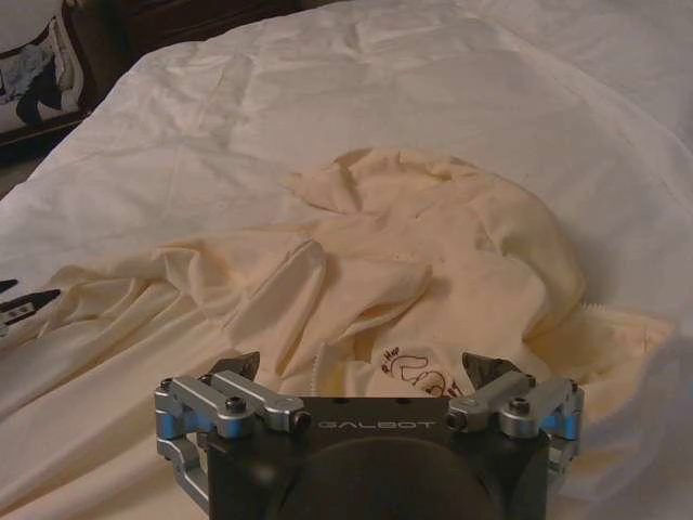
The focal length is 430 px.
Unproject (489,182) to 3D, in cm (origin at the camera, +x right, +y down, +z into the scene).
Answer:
(13.9, -7.6, 39.6)

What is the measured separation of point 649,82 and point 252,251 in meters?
0.480

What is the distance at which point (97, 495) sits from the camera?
0.311 metres

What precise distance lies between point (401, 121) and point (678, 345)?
47.3cm

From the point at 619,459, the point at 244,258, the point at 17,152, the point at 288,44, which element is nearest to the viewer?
the point at 619,459

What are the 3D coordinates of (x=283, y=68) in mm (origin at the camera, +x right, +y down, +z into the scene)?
(-141, -476, 1029)

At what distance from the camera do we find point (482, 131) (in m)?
0.558

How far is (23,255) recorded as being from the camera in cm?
63.6

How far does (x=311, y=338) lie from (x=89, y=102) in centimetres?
314.1

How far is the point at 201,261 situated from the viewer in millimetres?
465

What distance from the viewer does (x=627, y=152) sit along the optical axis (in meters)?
0.441

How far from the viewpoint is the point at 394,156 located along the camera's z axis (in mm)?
523

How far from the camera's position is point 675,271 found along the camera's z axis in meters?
0.332

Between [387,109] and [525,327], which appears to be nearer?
[525,327]

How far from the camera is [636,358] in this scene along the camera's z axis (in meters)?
0.279

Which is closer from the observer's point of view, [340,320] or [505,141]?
[340,320]

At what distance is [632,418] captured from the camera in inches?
8.82

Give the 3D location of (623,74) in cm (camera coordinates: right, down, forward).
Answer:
(33.8, -22.7, 50.3)

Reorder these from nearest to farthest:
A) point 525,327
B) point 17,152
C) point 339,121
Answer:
point 525,327 < point 339,121 < point 17,152

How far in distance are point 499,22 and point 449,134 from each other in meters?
0.425

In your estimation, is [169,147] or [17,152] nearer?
[169,147]

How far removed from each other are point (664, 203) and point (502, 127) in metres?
0.226

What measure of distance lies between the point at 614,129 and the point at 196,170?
0.593 metres
